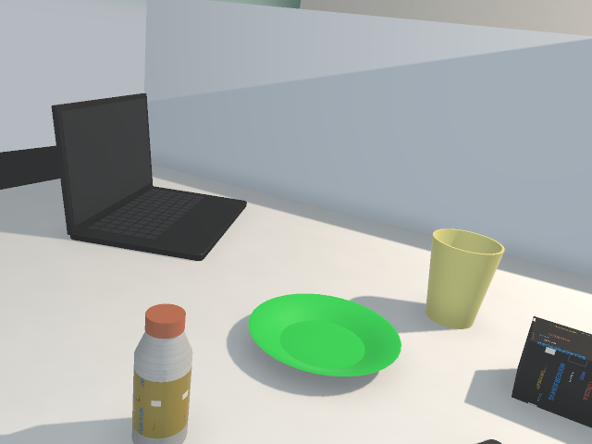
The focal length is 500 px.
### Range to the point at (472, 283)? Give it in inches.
24.7 in

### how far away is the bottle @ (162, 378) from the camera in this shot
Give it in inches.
14.8 in

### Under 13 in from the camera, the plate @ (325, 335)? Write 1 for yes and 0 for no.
0

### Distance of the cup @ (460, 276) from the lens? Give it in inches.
24.6 in

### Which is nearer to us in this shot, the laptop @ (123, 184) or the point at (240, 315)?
the point at (240, 315)

